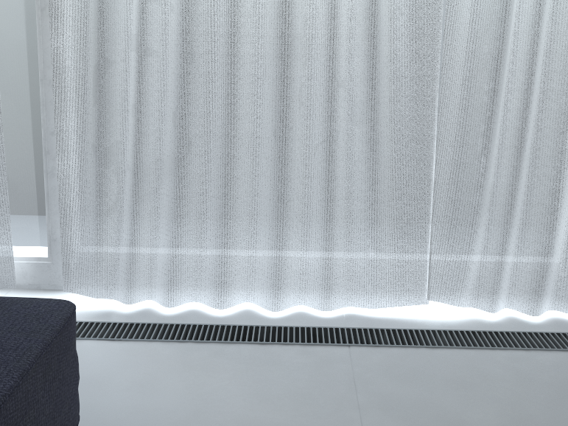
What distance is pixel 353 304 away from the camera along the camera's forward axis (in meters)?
2.05

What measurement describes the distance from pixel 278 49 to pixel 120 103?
49 centimetres

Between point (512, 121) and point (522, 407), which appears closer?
point (522, 407)

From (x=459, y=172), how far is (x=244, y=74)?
0.70 meters

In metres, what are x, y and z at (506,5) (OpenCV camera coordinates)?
(0.61, -0.57, 1.73)

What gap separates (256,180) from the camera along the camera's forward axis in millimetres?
1967

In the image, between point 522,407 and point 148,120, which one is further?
point 148,120

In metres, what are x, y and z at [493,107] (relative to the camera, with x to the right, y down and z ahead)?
(0.59, -0.30, 1.82)

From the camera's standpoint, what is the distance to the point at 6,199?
6.60 ft

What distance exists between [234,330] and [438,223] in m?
0.68

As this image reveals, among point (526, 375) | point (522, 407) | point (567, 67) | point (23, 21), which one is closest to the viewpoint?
point (522, 407)

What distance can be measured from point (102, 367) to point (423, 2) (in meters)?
1.30

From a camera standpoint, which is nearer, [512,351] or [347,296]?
[512,351]

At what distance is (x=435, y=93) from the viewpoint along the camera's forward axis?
1.85 metres

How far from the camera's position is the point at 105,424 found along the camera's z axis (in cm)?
147

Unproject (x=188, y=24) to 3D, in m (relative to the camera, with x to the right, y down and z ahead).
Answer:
(-0.27, -0.52, 1.78)

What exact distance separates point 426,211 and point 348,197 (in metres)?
0.23

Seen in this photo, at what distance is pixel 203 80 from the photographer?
1.86m

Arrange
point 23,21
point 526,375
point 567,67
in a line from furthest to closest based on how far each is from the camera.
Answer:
point 23,21 → point 567,67 → point 526,375

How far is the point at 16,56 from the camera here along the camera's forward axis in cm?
200

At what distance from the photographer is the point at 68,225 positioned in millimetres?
1984

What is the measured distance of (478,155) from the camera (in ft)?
6.15

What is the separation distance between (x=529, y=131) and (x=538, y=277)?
1.46 feet
